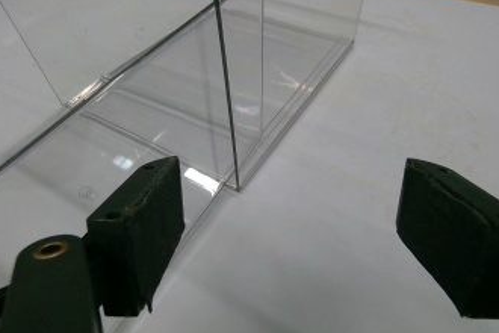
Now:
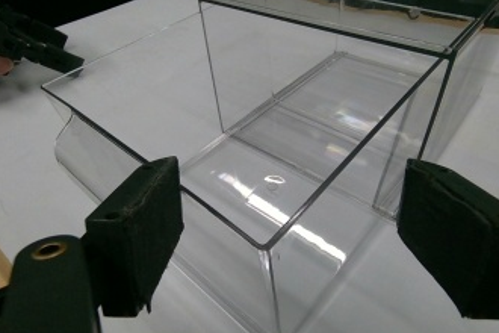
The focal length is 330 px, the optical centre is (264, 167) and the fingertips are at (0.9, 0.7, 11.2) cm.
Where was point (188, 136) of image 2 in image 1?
[21, 113]
